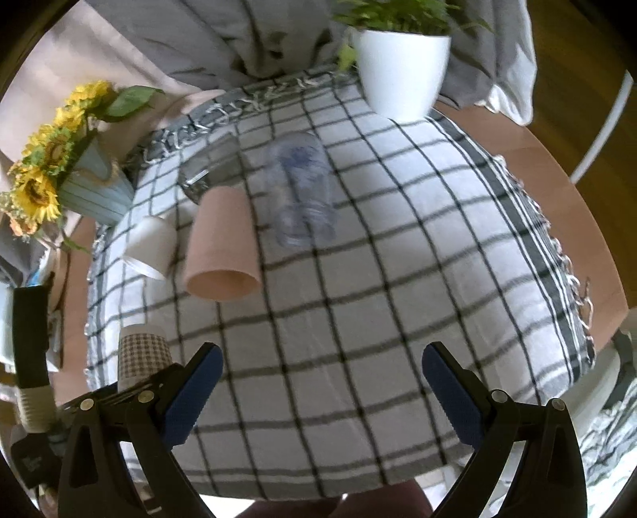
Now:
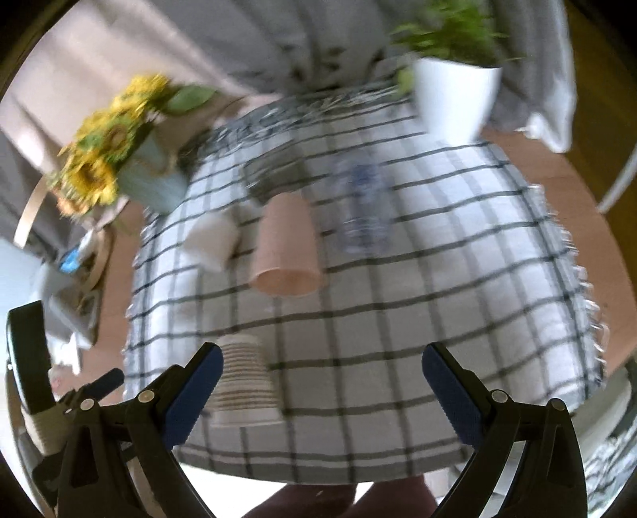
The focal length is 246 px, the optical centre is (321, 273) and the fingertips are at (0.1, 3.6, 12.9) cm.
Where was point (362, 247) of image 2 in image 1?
[303, 238]
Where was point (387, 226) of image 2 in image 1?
[331, 212]
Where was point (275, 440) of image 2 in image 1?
[234, 456]
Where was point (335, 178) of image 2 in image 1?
[271, 166]
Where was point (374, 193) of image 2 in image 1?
[313, 176]
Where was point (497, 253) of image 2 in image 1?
[461, 231]
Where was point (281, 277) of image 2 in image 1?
[216, 279]
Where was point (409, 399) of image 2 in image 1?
[369, 404]
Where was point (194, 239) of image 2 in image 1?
[135, 247]
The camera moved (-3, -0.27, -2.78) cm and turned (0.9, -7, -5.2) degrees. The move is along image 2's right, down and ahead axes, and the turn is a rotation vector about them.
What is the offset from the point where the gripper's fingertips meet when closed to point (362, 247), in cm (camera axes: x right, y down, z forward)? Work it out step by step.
Match in image 1: (303, 238)
Lens distortion: small
Without the rotation = (303, 238) rotated by (-0.9, 7, 5.2) degrees = (336, 242)
Shift in x = 336 - 362 = -26 px
Pixels from centre = 336 - 321 = 15 px
Depth = (focal length × move right - pixels from centre × move ahead) / shift = (246 × (-3) - 15 × (-2.78)) / (-26) = (-738 - (-41.7)) / (-26) = -696.3 / (-26) = 26.8 cm
Right of the camera = (x - centre x) × depth / focal length = (362 - 321) × 26.8 / 246 = 4.5 cm
Down from the camera = (y - centre y) × depth / focal length = (247 - 273) × 26.8 / 246 = -2.8 cm
From the fingertips = (right, down, depth) - fingertips = (4.5, -2.8, 26.8) - (0.1, 3.6, 12.9) = (4.4, -6.4, 13.9) cm
Between the fingers? no
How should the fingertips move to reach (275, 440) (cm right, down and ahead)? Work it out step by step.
Match in image 1: (234, 456)
Lens distortion: too large to triangulate
Estimated depth ≈ 22.2 cm
Right of the camera ≈ -5.1 cm
Down from the camera ≈ 18.3 cm
From the fingertips = (right, down, depth) - fingertips = (-5.1, 18.3, 22.2) - (0.1, 3.6, 12.9) = (-5.2, 14.7, 9.3) cm
Between the fingers? no
